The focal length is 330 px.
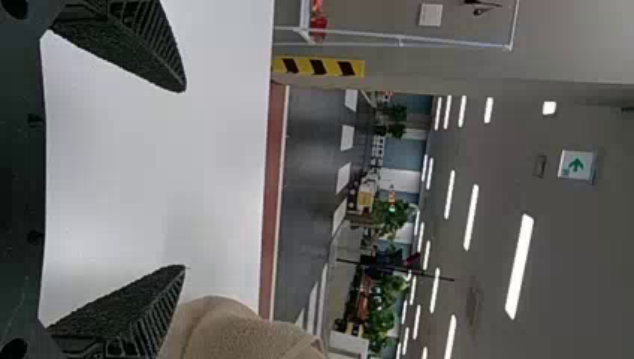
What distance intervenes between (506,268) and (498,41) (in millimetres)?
3392

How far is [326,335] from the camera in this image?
24.066 feet

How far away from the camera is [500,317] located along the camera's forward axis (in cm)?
417.8

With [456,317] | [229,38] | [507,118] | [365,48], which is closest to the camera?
[229,38]

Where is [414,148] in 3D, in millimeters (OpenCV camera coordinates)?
(3504, -1052, 11610)

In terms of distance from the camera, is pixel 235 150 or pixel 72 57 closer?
pixel 72 57

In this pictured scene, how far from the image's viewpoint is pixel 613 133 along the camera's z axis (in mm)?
2470

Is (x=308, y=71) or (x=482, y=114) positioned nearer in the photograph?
(x=308, y=71)

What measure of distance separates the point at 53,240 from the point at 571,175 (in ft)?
10.935

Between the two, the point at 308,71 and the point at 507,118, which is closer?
the point at 308,71

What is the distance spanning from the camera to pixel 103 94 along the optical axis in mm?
283

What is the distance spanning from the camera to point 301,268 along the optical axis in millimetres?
4597

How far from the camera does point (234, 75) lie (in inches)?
18.62

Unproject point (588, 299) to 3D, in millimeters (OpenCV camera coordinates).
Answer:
(2126, 955, 2513)

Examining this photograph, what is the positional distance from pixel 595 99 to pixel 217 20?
106.97 inches

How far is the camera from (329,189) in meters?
6.037

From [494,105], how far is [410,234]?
658.0 cm

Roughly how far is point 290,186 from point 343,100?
333.1 centimetres

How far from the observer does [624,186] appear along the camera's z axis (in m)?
2.296

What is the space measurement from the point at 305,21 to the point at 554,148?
9.977 feet

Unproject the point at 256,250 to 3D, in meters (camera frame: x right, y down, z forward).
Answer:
(-0.116, 0.139, 0.620)

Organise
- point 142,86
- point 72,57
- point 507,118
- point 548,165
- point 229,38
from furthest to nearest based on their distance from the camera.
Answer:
1. point 507,118
2. point 548,165
3. point 229,38
4. point 142,86
5. point 72,57

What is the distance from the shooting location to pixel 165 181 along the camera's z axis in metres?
0.368
